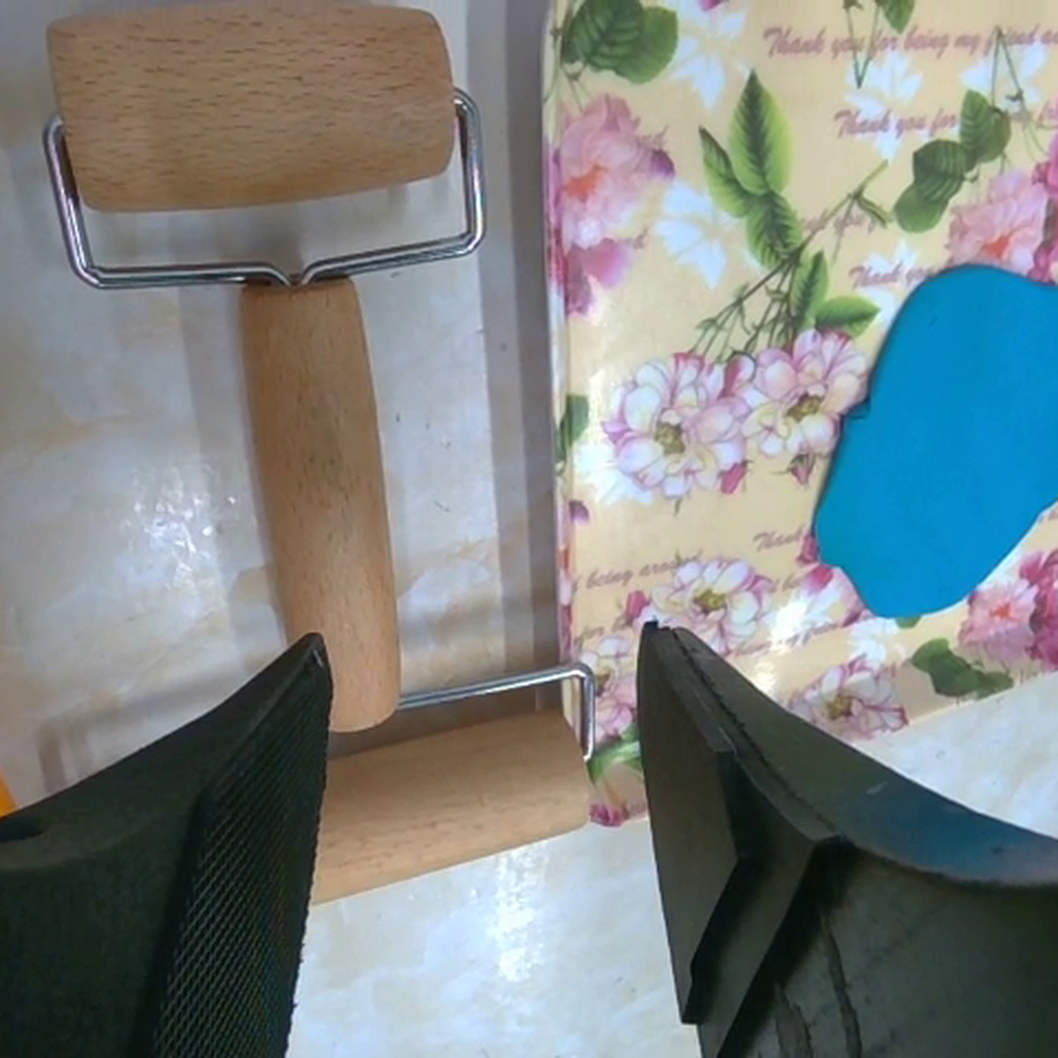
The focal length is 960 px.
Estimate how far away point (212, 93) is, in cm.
14.2
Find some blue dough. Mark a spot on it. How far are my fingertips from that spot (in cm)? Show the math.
Where the fingertips would meet: at (498, 653), depth ≈ 14.9 cm
Blue dough: at (973, 430), depth ≈ 26.4 cm
Forward = object depth - fingertip depth = 26.4 - 14.9 = 11.5 cm
Right of the fingertips ≈ 13.2 cm
Down from the fingertips ≈ -4.7 cm
Distance = sqrt(forward^2 + right^2 + down^2) = sqrt(11.5^2 + 13.2^2 + (-4.7)^2) = 18.1 cm
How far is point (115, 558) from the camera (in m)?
0.192
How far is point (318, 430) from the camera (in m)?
0.172
